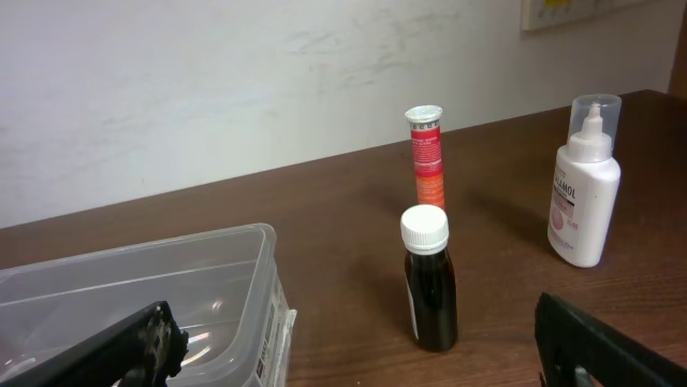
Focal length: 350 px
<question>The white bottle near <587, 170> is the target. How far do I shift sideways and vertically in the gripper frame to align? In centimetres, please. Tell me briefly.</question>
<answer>Move the gripper 18.7 cm right and 2.3 cm down.</answer>
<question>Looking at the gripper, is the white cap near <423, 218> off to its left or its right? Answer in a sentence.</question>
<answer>Relative to the end effector, the white cap near <423, 218> falls on the right.</answer>
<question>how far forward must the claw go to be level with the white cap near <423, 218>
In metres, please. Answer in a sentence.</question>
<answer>For the fingertips to be even with the white cap near <423, 218>, the arm must advance 0.123 m.</answer>
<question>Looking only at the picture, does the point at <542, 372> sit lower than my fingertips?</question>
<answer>Yes.</answer>
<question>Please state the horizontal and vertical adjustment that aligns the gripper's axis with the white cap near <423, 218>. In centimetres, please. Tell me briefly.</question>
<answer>Go 5.2 cm right and 3.6 cm down.</answer>
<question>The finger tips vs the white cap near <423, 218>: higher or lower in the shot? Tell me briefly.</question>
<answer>In the shot, the finger tips appear lower than the white cap near <423, 218>.</answer>
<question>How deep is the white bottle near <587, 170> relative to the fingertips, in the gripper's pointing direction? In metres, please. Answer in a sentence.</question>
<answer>Along where the gripper points, the separation between its tips and the white bottle near <587, 170> is 0.176 m.</answer>
